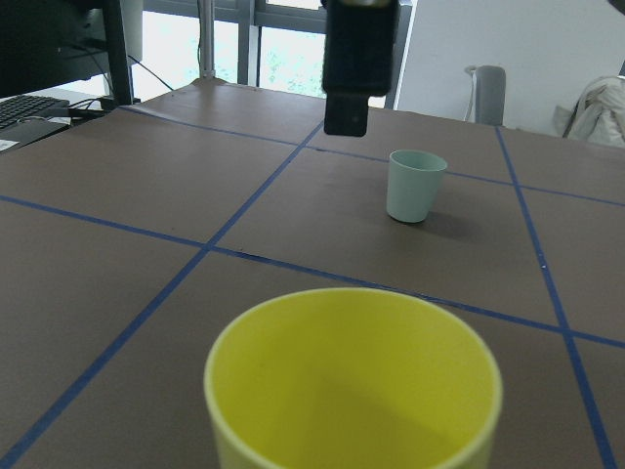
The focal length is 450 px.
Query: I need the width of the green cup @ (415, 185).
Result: 6.7 cm
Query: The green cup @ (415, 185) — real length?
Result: 10.6 cm
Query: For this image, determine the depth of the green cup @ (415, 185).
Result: 60.6 cm
